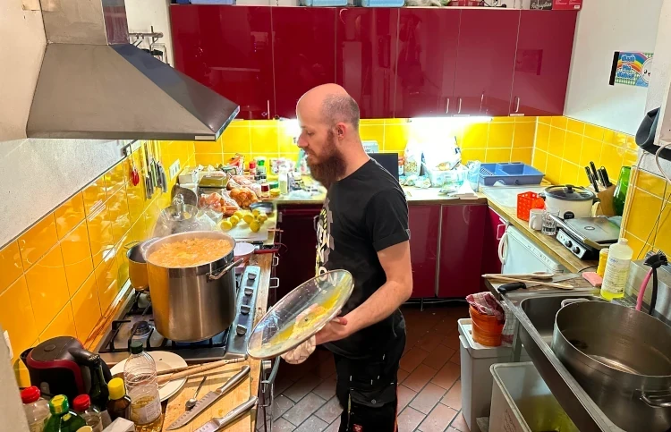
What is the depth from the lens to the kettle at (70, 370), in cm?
112.1
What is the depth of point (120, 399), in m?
1.158
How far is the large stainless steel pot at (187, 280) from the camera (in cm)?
144.9
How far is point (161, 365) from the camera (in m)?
1.442
